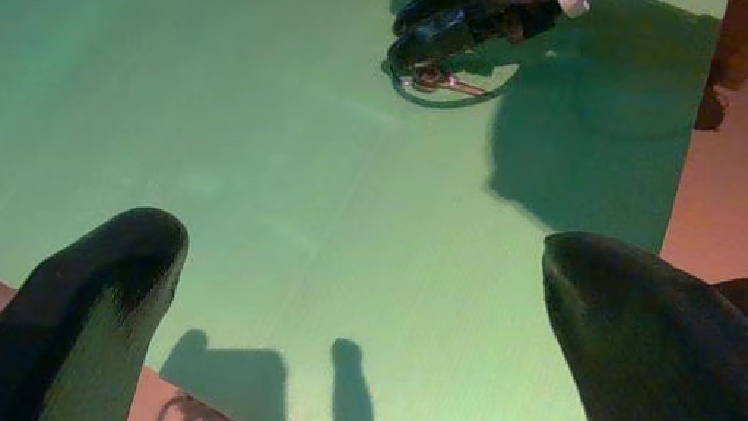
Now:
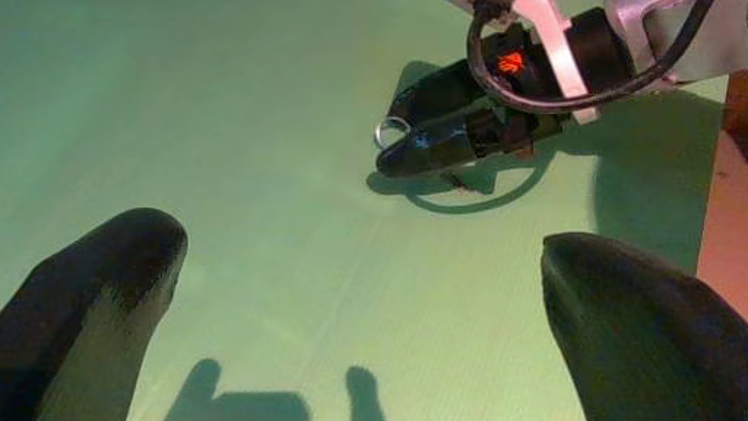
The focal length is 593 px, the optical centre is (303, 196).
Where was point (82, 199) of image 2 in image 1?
[94, 120]
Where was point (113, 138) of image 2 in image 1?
[126, 58]
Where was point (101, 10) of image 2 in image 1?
out of view
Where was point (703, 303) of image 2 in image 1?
on the gripper
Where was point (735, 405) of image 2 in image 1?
on the gripper
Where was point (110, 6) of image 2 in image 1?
out of view
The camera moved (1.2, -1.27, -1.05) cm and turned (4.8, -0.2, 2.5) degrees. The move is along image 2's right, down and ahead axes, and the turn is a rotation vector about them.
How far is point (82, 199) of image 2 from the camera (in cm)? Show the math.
Same point in image 1: (94, 120)
Lens distortion: small
Without the rotation = (94, 120) rotated by (-4.8, 0.2, -2.5) degrees = (96, 179)
Parallax in y = 179 - 199 = -20 px
Pixels from centre = 179 - 196 = -17 px
Depth = (focal length × move down - pixels from centre × move ahead) / parallax = (593 × (-1.27) - (-17) × (-1.05)) / (-20) = (-753.11 - 17.85) / (-20) = -770.96 / (-20) = 38.5 cm
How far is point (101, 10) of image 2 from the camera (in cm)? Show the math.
Same point in image 1: out of view, so can't triangulate
Estimated depth ≈ 49.3 cm
